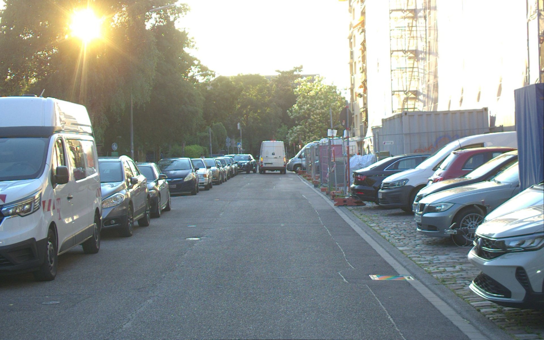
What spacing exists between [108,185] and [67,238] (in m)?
3.64

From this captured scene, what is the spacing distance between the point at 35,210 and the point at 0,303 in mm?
1313

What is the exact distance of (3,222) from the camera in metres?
11.3

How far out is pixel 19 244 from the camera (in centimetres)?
1133

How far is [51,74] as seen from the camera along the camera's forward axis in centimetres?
4778

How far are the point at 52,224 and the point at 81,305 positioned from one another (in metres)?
2.08

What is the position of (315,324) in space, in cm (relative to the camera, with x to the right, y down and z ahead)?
(42, 146, 903)

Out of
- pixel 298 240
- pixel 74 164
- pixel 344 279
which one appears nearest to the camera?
pixel 344 279

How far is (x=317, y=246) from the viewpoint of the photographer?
16828 mm

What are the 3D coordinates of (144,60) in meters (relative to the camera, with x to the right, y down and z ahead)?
(-5.98, -4.99, 46.02)

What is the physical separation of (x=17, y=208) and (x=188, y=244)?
5943 millimetres

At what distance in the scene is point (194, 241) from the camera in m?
17.9

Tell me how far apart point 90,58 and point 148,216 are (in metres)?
24.7

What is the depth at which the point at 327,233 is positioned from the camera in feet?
63.5

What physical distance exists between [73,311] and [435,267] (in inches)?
223

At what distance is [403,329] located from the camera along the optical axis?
8.86 m

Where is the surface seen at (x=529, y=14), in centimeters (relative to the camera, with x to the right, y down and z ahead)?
(737, -430, 2760)

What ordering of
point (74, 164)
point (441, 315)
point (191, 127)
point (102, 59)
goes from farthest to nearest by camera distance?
point (191, 127) → point (102, 59) → point (74, 164) → point (441, 315)

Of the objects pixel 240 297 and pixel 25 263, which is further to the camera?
pixel 25 263

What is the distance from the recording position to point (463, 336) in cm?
842

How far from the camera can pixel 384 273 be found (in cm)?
1311

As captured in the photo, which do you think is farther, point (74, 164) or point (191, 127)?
point (191, 127)

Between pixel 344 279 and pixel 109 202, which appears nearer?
pixel 344 279
